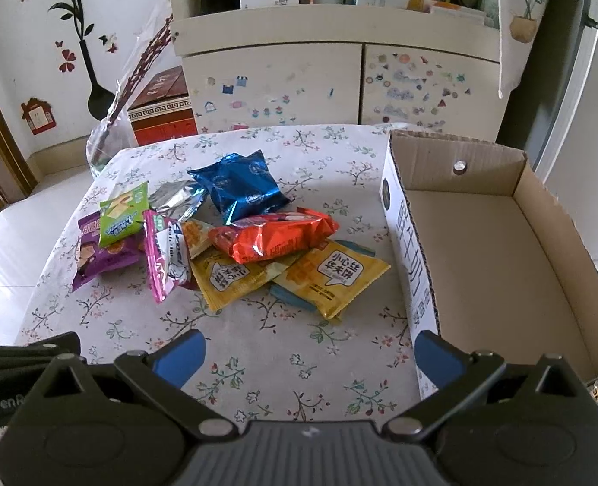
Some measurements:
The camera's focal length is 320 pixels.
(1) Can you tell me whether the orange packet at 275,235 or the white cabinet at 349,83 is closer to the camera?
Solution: orange packet
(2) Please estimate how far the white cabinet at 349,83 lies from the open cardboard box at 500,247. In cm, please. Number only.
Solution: 31.4
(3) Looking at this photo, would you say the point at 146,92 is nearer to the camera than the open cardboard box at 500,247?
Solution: no
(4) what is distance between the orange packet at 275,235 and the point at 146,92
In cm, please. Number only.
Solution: 65.5
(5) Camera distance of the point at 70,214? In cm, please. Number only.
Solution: 85.5
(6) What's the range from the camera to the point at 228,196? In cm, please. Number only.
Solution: 32.0
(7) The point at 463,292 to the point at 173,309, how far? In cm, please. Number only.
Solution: 27.6
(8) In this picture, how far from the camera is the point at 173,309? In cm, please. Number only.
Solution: 28.5
